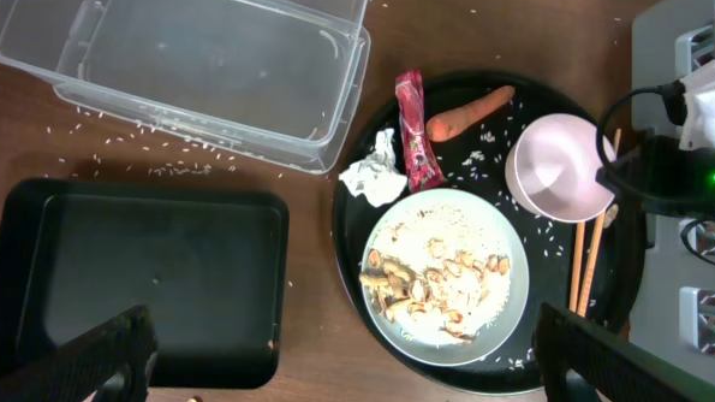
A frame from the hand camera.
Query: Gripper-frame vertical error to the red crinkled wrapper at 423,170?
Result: Down 0.103 m
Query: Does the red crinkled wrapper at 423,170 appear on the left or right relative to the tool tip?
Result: Right
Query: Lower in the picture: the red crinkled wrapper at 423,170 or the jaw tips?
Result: The jaw tips
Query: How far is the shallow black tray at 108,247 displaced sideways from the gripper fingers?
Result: Left 0.250 m
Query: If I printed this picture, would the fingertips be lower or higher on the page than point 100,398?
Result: Higher
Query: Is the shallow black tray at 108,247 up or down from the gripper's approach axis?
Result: Down
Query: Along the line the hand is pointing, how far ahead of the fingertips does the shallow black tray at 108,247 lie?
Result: Roughly 0.265 m
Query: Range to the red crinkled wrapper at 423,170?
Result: Roughly 0.437 m
